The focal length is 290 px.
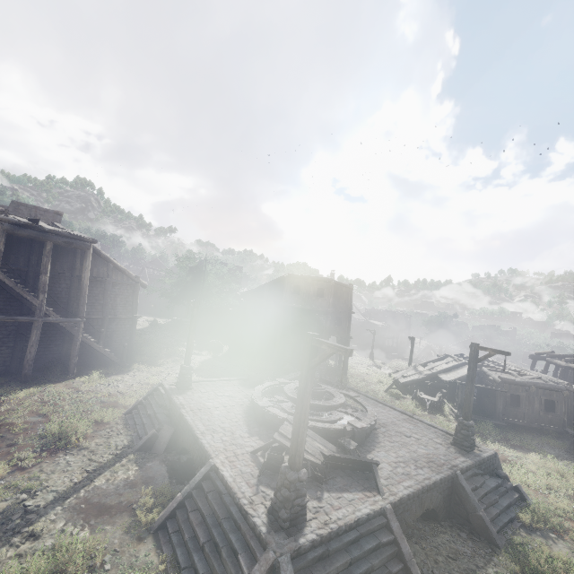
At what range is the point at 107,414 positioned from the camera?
14117 mm

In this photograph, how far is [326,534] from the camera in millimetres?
7008

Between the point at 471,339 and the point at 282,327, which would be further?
the point at 471,339

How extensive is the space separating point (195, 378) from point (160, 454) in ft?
33.2

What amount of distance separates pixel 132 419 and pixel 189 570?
919cm

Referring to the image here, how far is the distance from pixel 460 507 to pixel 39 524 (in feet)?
43.9

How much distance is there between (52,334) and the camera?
1992 centimetres

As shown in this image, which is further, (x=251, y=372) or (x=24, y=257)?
(x=251, y=372)

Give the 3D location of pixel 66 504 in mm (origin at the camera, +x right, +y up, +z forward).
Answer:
(-6725, -6643, 8766)

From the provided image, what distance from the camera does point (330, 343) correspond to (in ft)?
23.0

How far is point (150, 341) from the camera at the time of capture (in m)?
28.8

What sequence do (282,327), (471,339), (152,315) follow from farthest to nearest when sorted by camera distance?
(471,339) → (152,315) → (282,327)

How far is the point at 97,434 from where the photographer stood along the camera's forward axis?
41.8ft

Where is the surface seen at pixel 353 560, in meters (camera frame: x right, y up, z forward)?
(1.63, -6.67, 7.01)

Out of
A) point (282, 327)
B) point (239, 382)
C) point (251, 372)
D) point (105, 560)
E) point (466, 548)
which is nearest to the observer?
point (105, 560)

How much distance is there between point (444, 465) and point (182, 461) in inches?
413

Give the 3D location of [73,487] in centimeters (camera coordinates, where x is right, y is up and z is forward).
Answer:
(-707, -662, 948)

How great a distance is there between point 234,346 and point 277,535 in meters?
25.0

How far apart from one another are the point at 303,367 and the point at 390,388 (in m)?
21.1

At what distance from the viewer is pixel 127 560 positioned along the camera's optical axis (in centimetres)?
732

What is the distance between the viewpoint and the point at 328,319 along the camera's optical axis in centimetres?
2150

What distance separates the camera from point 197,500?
8.41 meters

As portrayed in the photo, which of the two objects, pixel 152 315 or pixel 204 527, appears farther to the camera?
pixel 152 315
